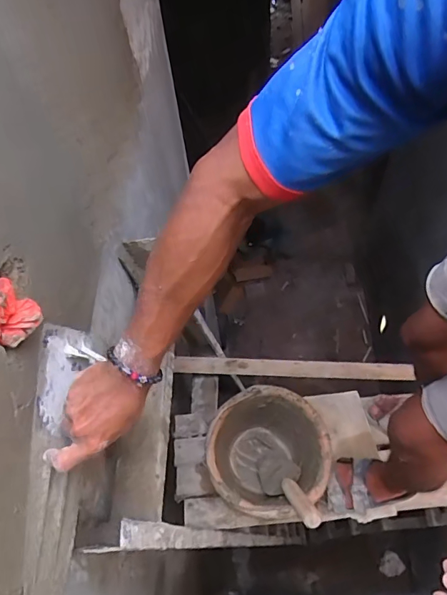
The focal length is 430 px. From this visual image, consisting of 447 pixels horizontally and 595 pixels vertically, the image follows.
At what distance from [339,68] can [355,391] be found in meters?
0.995

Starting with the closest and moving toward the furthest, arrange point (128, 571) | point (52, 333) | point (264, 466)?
point (52, 333)
point (128, 571)
point (264, 466)

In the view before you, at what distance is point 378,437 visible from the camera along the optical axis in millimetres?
1104

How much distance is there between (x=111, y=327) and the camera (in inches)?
30.08

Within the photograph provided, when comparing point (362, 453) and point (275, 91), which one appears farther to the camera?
point (362, 453)

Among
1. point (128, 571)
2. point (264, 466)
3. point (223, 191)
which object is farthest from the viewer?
point (264, 466)

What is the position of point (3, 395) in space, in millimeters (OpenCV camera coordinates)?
(-218, 97, 428)

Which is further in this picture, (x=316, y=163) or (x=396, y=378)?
(x=396, y=378)

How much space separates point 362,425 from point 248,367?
0.328 meters

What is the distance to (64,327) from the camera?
21.24 inches

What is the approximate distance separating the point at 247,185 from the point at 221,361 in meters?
0.871

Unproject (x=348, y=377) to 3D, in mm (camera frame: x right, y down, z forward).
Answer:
(352, 225, 1217)

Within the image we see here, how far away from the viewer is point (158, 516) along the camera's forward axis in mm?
691

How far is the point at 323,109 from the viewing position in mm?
306

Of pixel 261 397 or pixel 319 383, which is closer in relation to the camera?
pixel 261 397

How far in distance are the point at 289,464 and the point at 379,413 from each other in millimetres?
297

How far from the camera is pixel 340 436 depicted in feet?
3.537

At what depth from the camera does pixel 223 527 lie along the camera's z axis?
0.988 m

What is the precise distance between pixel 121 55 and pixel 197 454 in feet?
3.040

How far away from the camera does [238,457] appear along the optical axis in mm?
1050

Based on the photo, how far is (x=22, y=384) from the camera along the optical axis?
46.0cm

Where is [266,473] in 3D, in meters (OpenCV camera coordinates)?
(0.101, 0.410, 1.003)

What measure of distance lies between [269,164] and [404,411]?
0.454m
